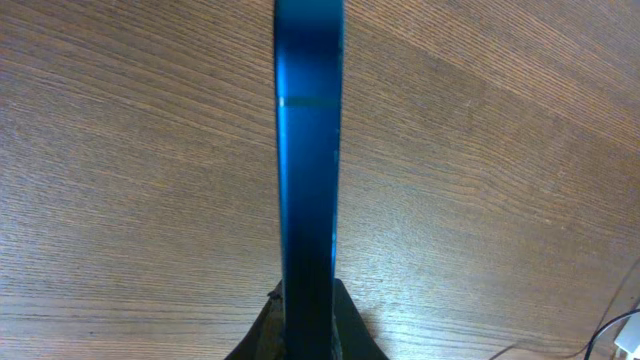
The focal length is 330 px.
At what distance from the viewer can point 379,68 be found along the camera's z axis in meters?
0.241

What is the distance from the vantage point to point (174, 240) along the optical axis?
23.6 cm

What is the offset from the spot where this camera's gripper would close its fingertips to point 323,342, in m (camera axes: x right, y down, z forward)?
(0.002, -0.003, -0.033)

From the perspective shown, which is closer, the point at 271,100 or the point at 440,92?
the point at 271,100

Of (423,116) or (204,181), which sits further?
(423,116)

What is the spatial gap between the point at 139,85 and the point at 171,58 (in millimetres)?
26

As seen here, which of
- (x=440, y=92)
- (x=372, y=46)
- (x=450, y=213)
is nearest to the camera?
(x=372, y=46)

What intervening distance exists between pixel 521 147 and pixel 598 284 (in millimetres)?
263

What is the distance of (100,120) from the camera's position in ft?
0.653

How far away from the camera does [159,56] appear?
7.79 inches

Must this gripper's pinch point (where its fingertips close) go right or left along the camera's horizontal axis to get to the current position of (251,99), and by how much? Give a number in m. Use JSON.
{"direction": "left", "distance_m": 0.046}

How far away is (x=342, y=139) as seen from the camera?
0.822 ft

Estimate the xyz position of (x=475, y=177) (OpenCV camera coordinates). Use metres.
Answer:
(0.144, -0.003, 0.301)

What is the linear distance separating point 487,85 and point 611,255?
0.315 metres

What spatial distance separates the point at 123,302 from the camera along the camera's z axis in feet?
0.786

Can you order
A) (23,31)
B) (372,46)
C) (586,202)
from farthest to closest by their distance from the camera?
(586,202) > (372,46) > (23,31)

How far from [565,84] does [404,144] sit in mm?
171

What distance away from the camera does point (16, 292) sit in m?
0.216

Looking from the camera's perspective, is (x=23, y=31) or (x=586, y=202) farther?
(x=586, y=202)

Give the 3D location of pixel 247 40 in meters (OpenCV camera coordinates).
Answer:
(-0.047, -0.091, 0.209)

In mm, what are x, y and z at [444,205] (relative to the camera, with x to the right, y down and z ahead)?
(115, 23, 300)

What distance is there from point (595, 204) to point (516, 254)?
0.369 feet

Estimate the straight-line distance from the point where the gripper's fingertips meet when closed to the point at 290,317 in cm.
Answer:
3.8

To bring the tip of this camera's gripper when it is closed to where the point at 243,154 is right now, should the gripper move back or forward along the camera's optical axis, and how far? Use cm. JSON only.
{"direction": "forward", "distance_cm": 13.6}

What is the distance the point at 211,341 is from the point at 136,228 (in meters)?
0.118

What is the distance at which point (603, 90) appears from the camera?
31.4cm

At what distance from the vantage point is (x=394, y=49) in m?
0.240
